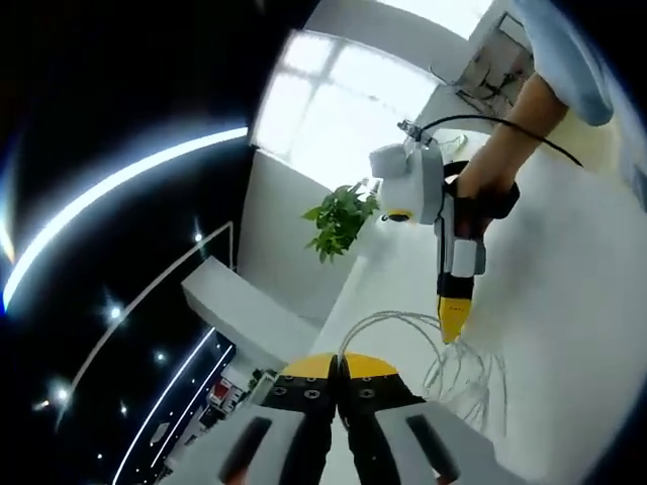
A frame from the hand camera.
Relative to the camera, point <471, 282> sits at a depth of 6 inches.
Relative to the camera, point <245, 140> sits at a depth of 89 inches.
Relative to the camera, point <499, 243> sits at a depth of 7 inches.
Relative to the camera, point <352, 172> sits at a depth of 83 inches.
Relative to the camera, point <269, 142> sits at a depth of 87 inches.
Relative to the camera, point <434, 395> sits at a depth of 6 inches.
